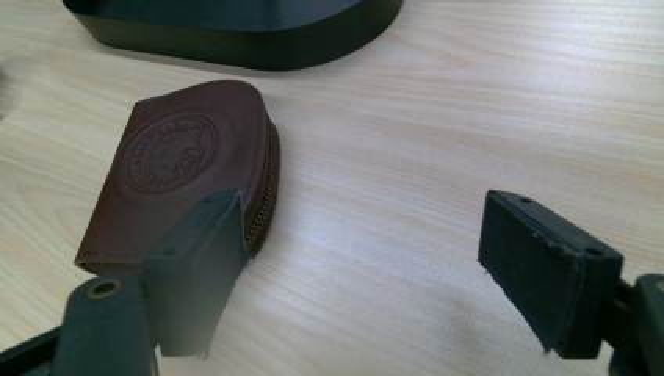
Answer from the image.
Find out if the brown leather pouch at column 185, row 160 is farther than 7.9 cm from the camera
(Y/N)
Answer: Y
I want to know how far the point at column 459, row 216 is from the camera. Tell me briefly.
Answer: I'd estimate 15.1 cm.
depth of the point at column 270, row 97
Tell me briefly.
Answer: It's roughly 21.2 cm from the lens.
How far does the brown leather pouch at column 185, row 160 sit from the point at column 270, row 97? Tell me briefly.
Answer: roughly 7.4 cm
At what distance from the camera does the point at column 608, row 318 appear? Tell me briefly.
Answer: Approximately 6.5 cm.
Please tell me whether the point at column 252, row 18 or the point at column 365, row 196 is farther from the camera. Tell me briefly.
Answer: The point at column 252, row 18, I'd say.
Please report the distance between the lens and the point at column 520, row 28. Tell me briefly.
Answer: That's 20.3 cm.
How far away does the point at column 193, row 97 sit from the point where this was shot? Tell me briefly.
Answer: I'd say 18.6 cm.
